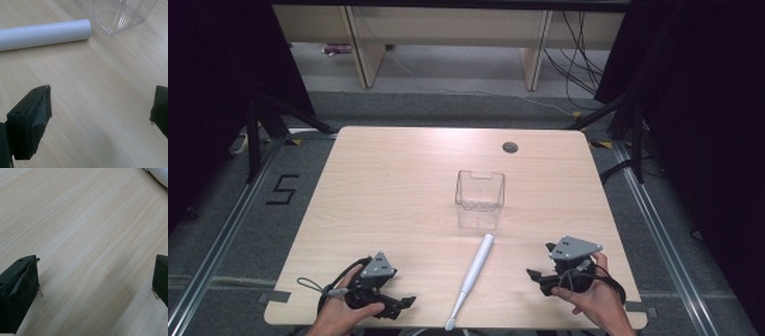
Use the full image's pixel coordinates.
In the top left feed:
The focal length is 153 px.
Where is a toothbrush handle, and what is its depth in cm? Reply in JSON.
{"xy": [26, 35], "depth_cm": 17.8}
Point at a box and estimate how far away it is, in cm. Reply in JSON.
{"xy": [116, 14], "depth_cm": 19.0}
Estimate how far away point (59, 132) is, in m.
0.15
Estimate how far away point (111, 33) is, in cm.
22.1
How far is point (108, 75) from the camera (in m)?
0.19
